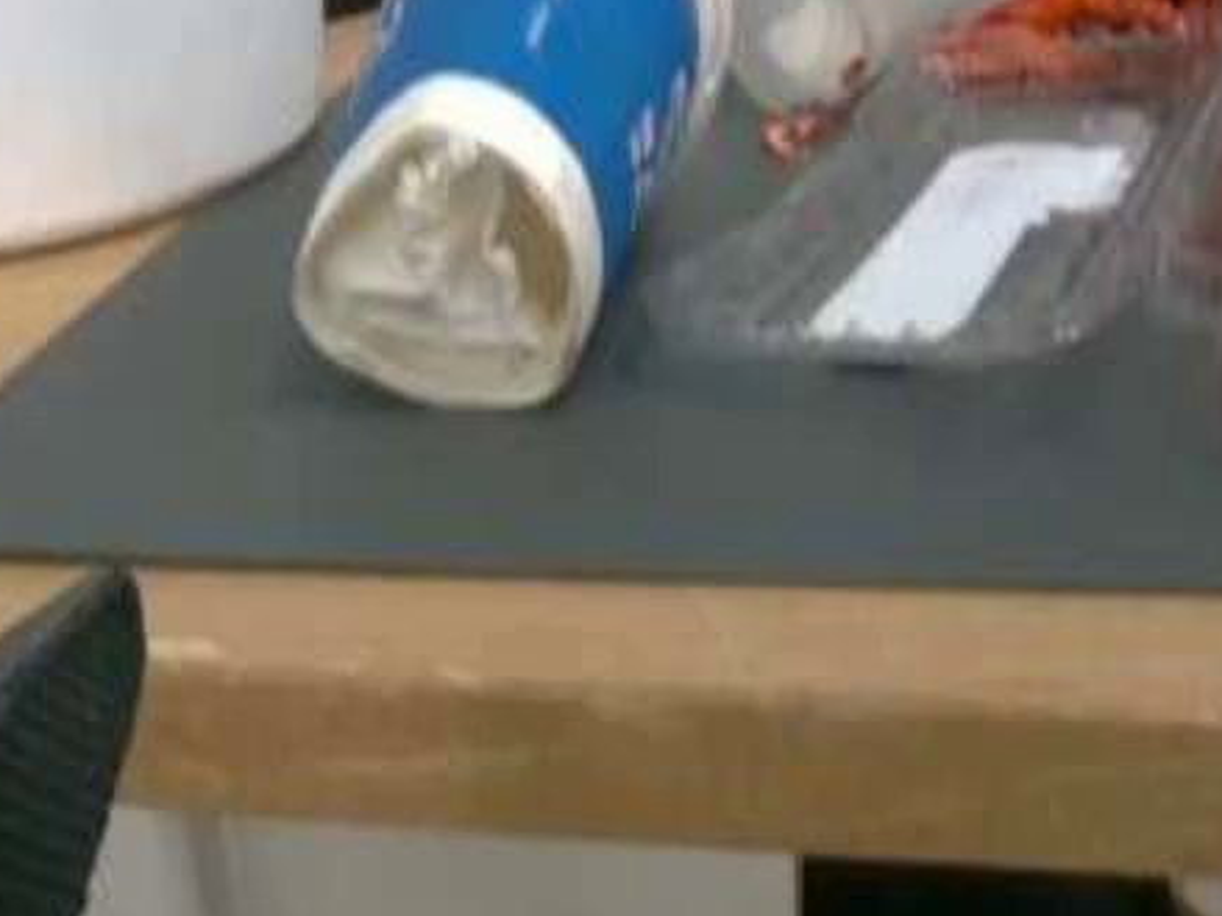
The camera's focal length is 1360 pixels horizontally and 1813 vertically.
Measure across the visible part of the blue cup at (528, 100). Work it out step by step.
Real size ≈ 7.3 cm
Edges: (377, 49), (677, 151)
Size in pixels = sqrt((677 - 377)^2 + (151 - 49)^2) = 317 px
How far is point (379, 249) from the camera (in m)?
0.280
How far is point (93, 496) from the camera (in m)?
0.274
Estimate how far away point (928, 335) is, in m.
0.283
